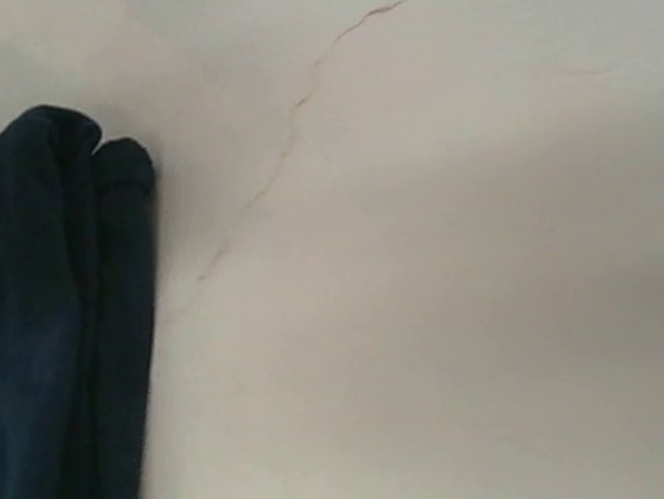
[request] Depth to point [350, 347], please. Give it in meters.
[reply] 0.211
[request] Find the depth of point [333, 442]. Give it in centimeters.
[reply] 20.2
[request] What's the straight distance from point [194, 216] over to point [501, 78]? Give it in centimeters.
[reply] 11.8
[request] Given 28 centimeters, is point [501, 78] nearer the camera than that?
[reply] yes
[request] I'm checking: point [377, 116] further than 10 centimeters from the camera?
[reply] yes
